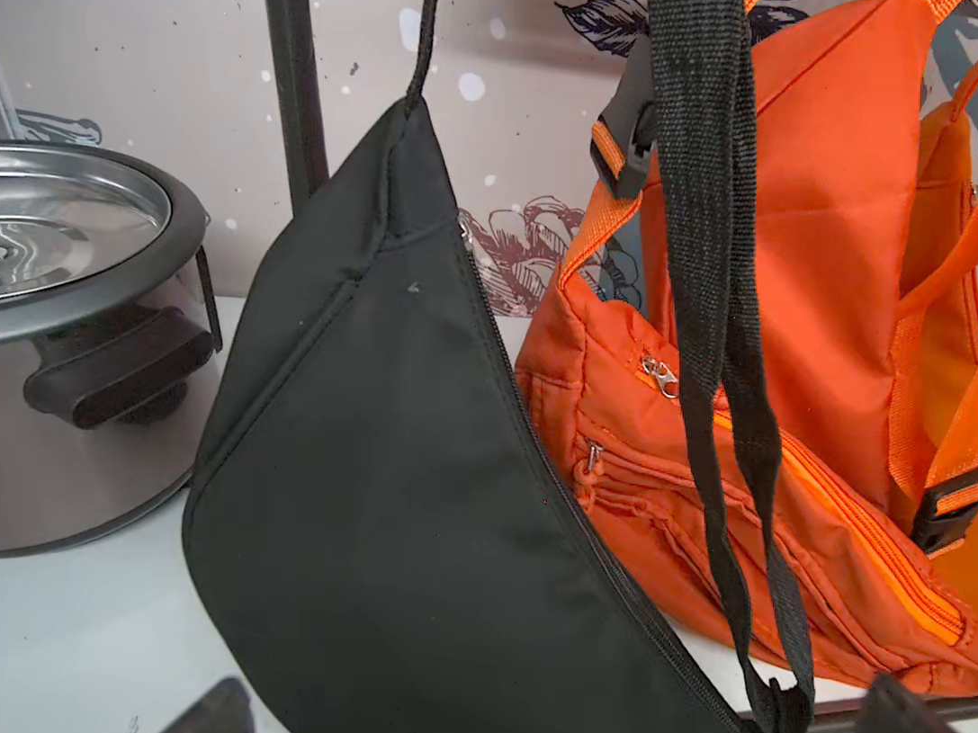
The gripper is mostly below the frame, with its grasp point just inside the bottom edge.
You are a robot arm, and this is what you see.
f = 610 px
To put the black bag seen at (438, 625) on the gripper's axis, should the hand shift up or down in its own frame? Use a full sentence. In the gripper's own frame, the vertical direction toward the black bag seen at (438, 625) is down.
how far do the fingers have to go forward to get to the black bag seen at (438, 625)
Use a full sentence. Only counting the approach direction, the black bag is forward of the fingertip plane by 111 millimetres.
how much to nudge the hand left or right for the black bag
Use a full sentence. Laterally, the black bag lies away from the gripper tips by 45 millimetres left.
